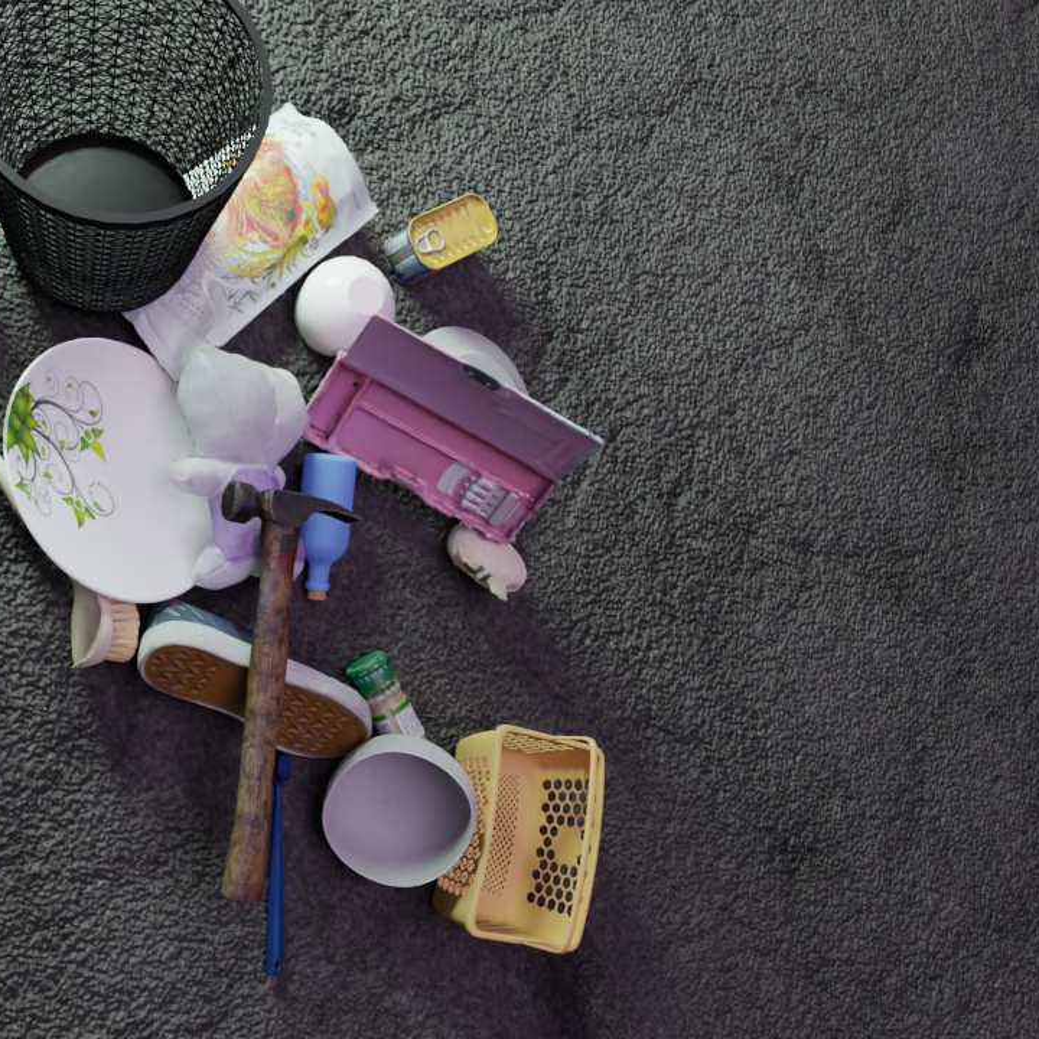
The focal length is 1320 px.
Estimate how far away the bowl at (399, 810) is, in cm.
116.9
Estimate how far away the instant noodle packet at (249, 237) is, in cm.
119.0
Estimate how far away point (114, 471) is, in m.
1.097
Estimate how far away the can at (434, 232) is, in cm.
128.2
